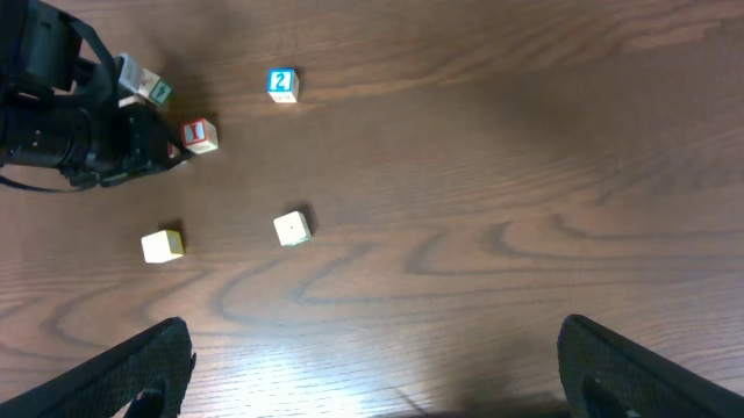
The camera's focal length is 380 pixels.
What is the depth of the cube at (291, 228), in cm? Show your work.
Actual span ≈ 3.4 cm
Endpoints: (278, 234), (306, 223)
Apparent span = √((306 - 278)² + (234 - 223)²) = 30 px
Distance from the camera = focal length × actual span / apparent span = 380 × 3.4 / 30 = 43.1 cm
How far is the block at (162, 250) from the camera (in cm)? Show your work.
Actual span ≈ 3.5 cm
Endpoints: (158, 232), (166, 262)
Apparent span = √((166 - 158)² + (262 - 232)²) = 31 px
Distance from the camera = focal length × actual span / apparent span = 380 × 3.5 / 31 = 42.9 cm
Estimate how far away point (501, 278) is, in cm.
42.4
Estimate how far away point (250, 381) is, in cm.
42.8
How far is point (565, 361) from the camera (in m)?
0.09
